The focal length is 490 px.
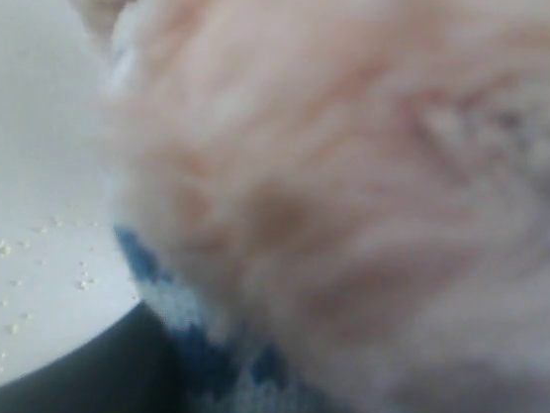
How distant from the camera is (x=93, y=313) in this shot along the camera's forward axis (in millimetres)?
209

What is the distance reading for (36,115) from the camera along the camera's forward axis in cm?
19.8

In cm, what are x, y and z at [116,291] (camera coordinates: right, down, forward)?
(-7.1, 3.8, 22.0)

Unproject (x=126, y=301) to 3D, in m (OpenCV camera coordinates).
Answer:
(-0.067, 0.043, 0.223)

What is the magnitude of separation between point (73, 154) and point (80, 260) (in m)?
0.04

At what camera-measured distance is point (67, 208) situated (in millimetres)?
205

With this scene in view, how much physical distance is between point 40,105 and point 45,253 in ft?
0.20

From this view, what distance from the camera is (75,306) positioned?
20.2cm

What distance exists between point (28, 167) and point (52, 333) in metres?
0.07

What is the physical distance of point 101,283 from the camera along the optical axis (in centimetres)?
21.4

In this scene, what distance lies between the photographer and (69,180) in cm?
20.7

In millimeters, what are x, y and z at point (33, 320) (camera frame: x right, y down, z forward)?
(-91, 43, 187)

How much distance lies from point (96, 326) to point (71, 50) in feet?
0.40

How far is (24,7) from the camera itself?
199 mm

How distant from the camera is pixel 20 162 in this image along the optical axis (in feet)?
0.62

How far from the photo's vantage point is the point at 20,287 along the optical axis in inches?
7.27
